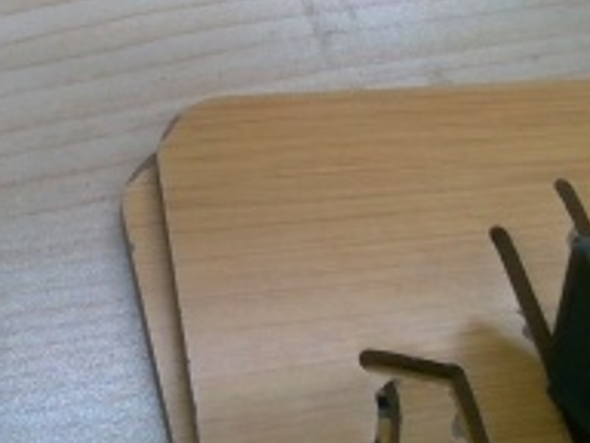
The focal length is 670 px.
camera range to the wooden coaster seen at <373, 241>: 11 centimeters
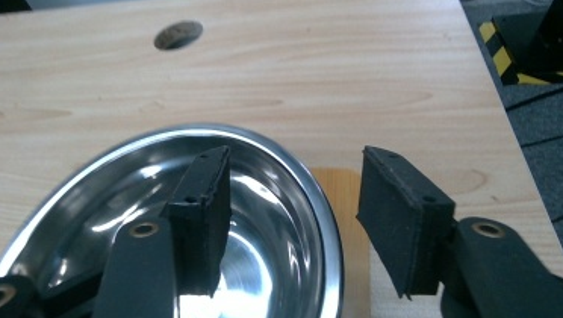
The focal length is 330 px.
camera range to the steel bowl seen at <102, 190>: 15 centimeters
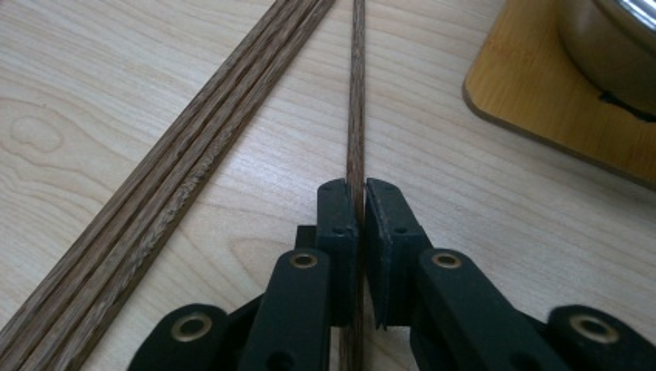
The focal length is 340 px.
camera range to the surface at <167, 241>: 12 centimeters
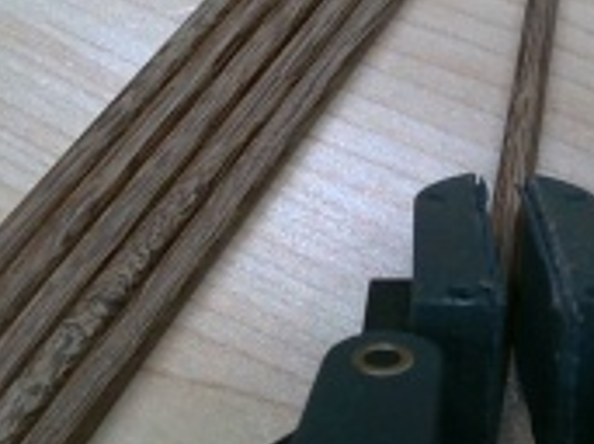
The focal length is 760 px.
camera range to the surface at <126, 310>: 12 centimeters
